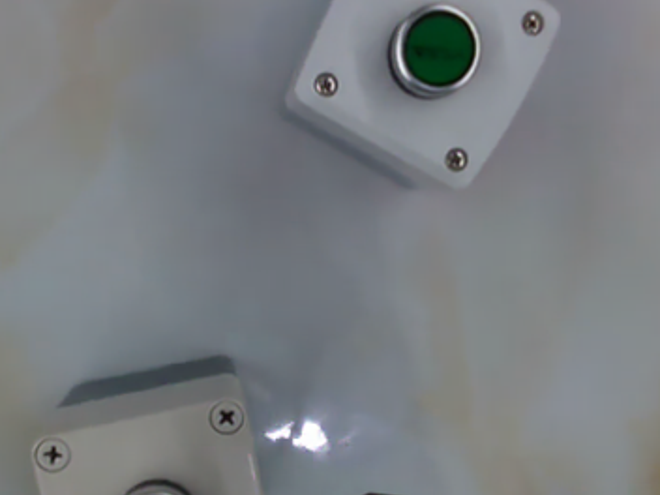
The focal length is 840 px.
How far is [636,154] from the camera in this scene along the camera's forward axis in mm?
393

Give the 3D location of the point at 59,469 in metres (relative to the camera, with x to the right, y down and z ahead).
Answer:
(-0.092, 0.076, 0.281)

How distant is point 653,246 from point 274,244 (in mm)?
172

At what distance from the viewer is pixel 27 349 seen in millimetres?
358

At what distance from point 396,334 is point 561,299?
0.077 meters

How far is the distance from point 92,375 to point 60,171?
90 millimetres

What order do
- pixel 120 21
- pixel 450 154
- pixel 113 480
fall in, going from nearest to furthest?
pixel 113 480, pixel 450 154, pixel 120 21

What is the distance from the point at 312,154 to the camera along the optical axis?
0.371 meters

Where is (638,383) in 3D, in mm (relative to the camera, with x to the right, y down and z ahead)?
(142, 63, 400)

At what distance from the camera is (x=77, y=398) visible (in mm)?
349

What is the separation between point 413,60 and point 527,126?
0.114 metres

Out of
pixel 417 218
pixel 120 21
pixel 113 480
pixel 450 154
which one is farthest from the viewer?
pixel 417 218

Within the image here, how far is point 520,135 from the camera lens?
1.260 ft

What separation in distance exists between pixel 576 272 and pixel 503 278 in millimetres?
34

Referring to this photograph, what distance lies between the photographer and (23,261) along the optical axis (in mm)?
356

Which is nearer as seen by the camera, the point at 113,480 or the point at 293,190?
the point at 113,480

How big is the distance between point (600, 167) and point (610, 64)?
0.045 m

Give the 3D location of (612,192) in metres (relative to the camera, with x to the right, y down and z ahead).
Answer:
(0.126, -0.024, 0.392)

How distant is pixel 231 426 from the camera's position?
0.948 feet

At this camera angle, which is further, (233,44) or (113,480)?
(233,44)

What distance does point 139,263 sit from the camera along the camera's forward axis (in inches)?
14.29

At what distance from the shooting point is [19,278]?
0.356 m

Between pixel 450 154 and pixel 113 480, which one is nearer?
pixel 113 480
